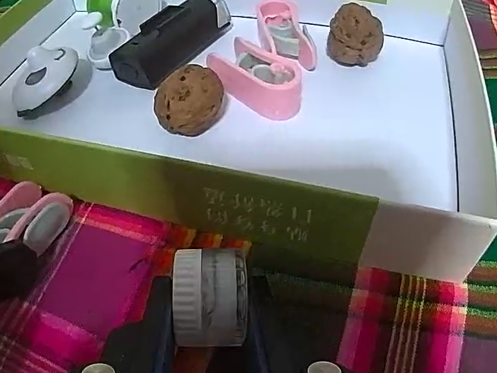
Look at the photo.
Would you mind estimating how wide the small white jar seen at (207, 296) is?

19 millimeters

